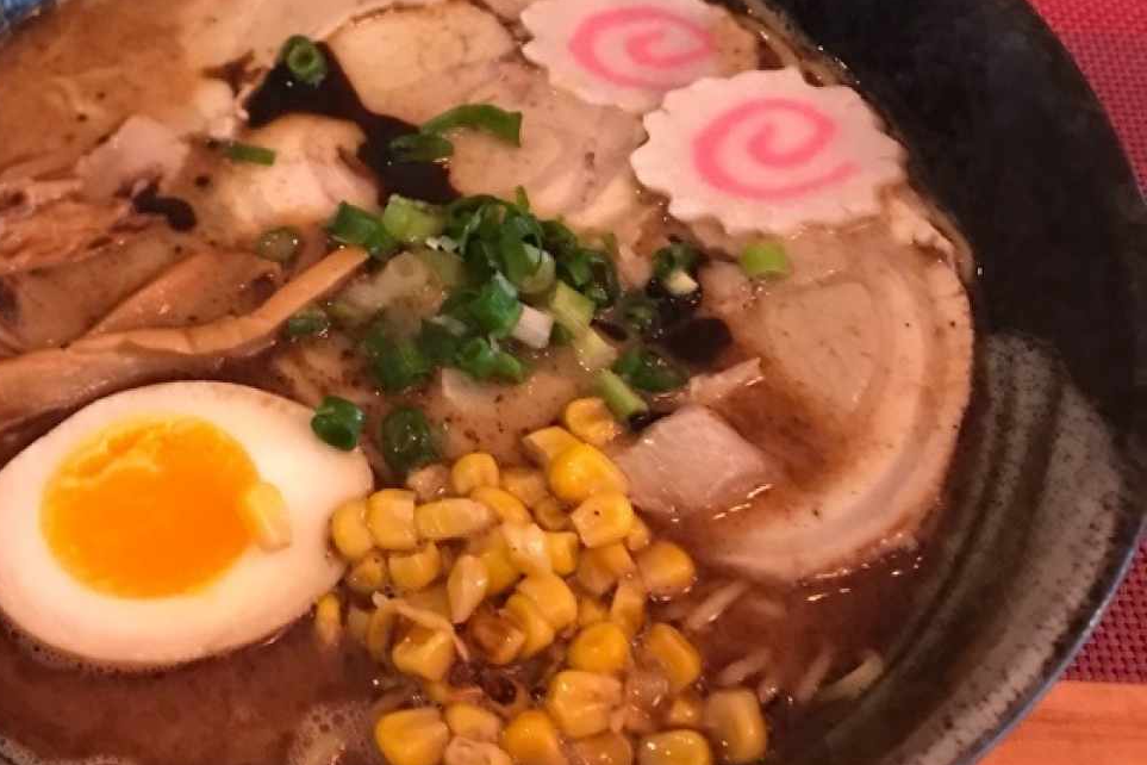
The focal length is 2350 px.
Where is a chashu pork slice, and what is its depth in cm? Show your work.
Position in the image: (840, 404)
Edge pixels: (775, 578), (897, 243)
Size in pixels = √((897 - 775)² + (578 - 243)²) = 357 px
Physical size ≈ 5.2 cm
Depth = focal length · physical size / size in pixels = 2350 · 5.2 / 357 = 34.2 cm
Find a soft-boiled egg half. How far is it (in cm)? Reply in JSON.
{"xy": [166, 524], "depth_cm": 32.3}
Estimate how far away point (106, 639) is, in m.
0.315
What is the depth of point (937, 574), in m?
0.323
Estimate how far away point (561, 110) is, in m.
0.381
